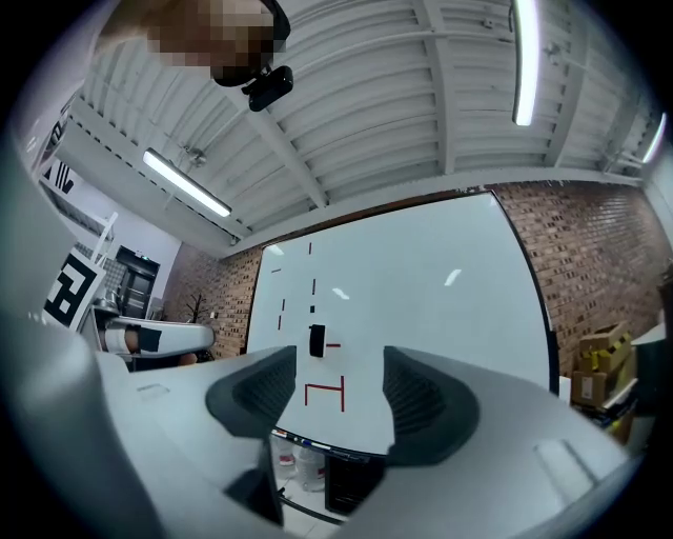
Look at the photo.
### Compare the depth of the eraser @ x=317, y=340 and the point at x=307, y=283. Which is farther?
the point at x=307, y=283

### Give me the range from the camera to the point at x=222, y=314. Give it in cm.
198.6 centimetres

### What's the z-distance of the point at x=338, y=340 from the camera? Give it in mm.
515 millimetres

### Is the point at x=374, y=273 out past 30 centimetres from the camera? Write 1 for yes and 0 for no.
1

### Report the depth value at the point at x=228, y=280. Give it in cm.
223.0 centimetres

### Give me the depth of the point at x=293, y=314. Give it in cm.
63.0 centimetres

